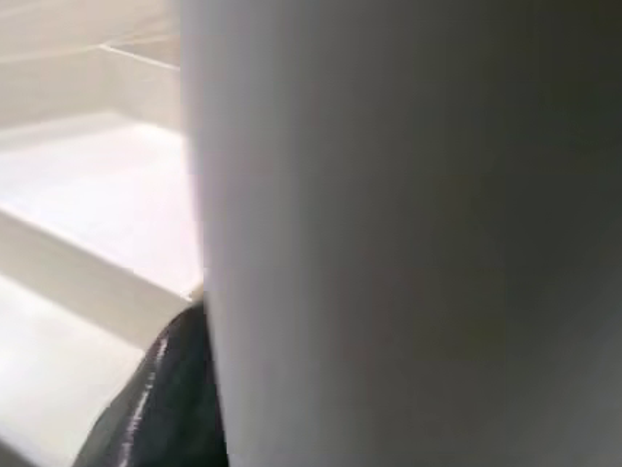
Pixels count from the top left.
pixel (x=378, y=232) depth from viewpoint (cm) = 4.7
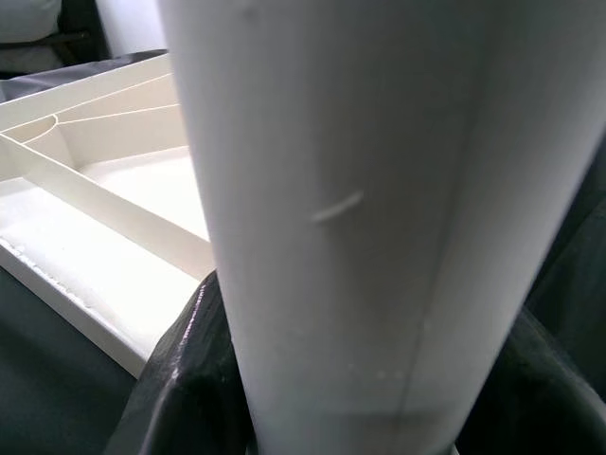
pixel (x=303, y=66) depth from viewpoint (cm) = 4.1
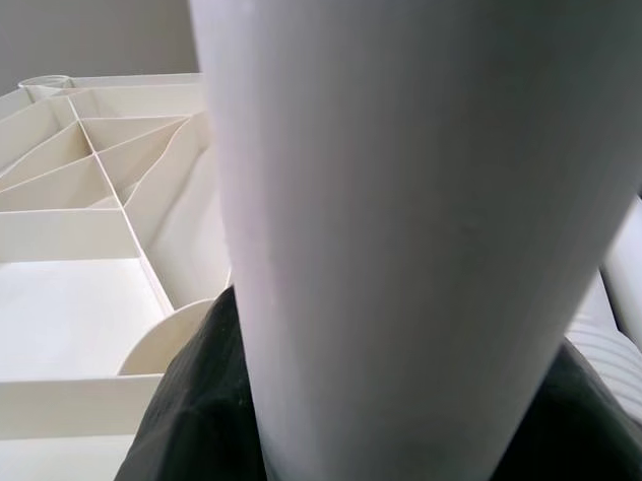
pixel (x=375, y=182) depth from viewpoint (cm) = 4.6
